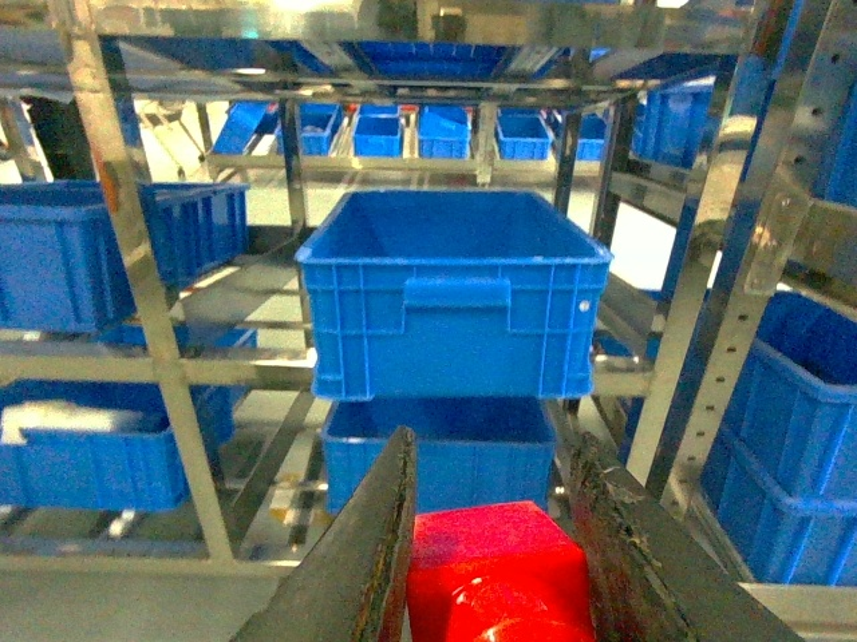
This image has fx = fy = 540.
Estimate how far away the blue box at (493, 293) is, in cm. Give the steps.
Actual size ≈ 30.1 cm
Endpoints: (310, 296), (602, 292)
Size in pixels = √((602 - 310)² + (296 - 292)²) = 292 px
Depth = focal length · actual size / size in pixels = 540 · 30.1 / 292 = 55.7 cm
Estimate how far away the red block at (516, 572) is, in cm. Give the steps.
Actual size ≈ 2.8 cm
Endpoints: (409, 572), (587, 572)
Size in pixels = 587 - 409 = 178 px
Depth = focal length · actual size / size in pixels = 540 · 2.8 / 178 = 8.5 cm
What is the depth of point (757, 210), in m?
0.628
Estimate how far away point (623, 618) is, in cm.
7.4
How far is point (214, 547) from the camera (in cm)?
88.8
